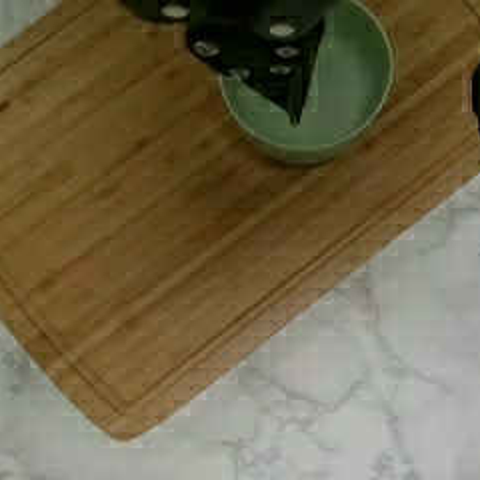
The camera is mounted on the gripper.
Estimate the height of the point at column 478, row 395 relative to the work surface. Roughly 0.0 centimeters
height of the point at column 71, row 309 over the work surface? Roughly 1.5 centimeters
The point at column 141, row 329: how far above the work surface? Roughly 1.5 centimeters
